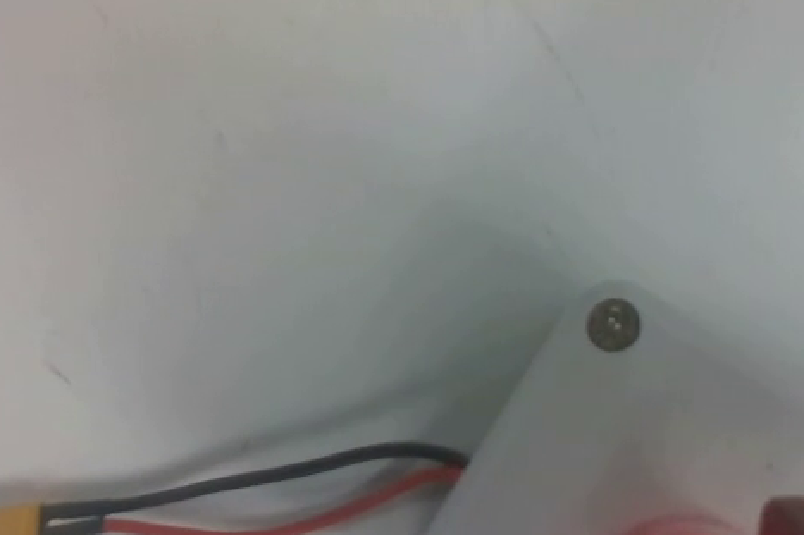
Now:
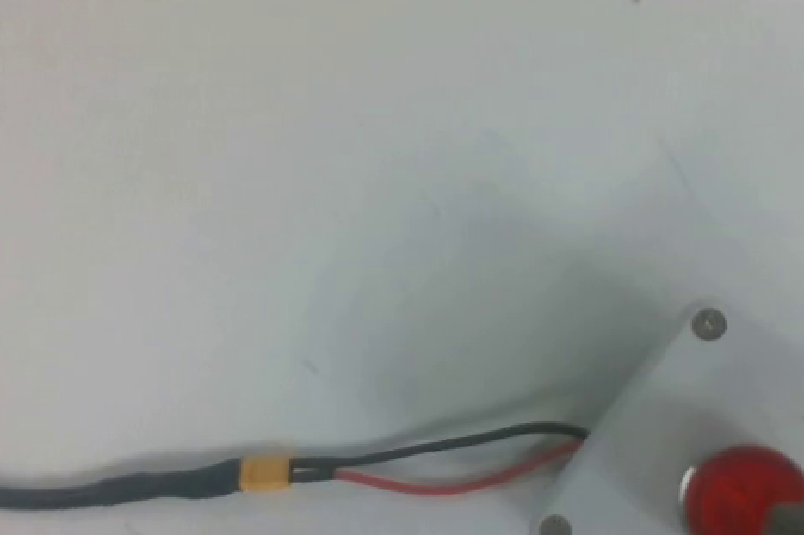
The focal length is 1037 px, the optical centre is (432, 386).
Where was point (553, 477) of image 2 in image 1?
[414, 510]
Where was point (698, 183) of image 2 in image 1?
[594, 80]
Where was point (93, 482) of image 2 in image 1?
out of view
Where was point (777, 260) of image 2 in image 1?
[709, 189]
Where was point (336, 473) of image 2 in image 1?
[108, 524]
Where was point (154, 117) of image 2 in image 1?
out of view
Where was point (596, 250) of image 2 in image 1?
[455, 185]
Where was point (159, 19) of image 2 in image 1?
out of view
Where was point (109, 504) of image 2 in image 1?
out of view
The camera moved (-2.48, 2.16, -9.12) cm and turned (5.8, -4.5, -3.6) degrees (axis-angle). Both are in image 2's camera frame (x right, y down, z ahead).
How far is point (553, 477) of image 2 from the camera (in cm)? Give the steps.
Same point in image 1: (414, 510)
Lens distortion: small
Corrected for the turn = (414, 510) rotated by (-5.8, 4.5, 3.6) degrees = (485, 620)
Disparity in y = 620 - 477 = 143 px
Pixels from centre = 620 - 386 = 234 px
Depth = (focal length * move down - pixels from centre * move ahead) / disparity = (1037 * 2.16 - 234 * (-9.12)) / 143 = (2239.92 - (-2134.08)) / 143 = 4374 / 143 = 30.6 cm
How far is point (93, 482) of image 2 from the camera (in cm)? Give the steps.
Same point in image 1: out of view, so can't triangulate
Depth by eye ~ 33.1 cm
